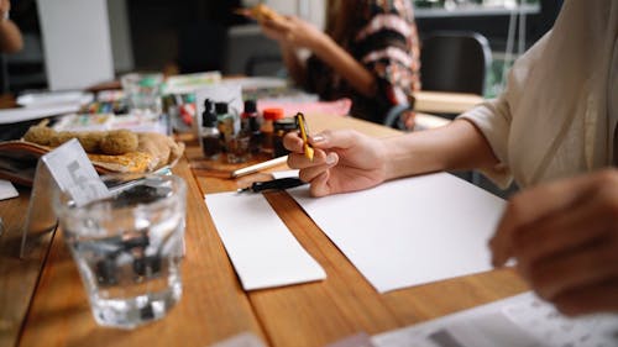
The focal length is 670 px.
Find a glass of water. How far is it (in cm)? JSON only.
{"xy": [129, 247], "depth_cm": 44.2}
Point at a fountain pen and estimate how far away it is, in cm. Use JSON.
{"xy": [273, 184], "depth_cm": 64.7}
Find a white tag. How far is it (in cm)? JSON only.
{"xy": [76, 173], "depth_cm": 50.8}
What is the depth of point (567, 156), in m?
0.641
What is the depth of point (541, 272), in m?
0.389
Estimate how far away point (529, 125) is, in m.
0.673
